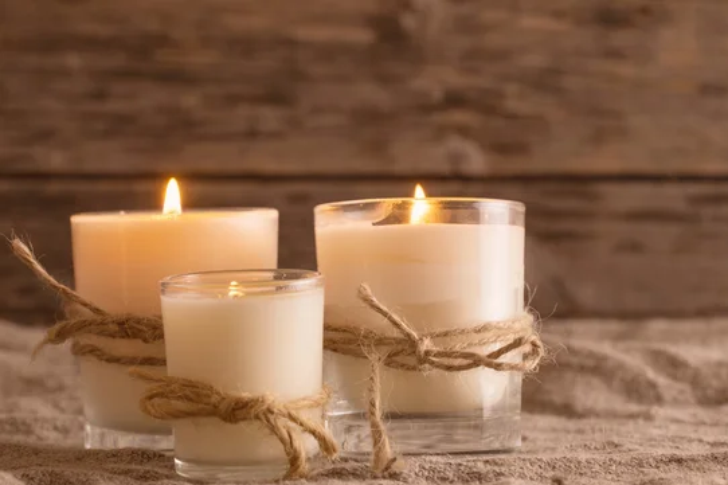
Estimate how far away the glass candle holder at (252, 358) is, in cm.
64.8
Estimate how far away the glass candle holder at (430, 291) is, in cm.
67.4
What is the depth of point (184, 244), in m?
0.691
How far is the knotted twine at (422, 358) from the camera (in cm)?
66.8
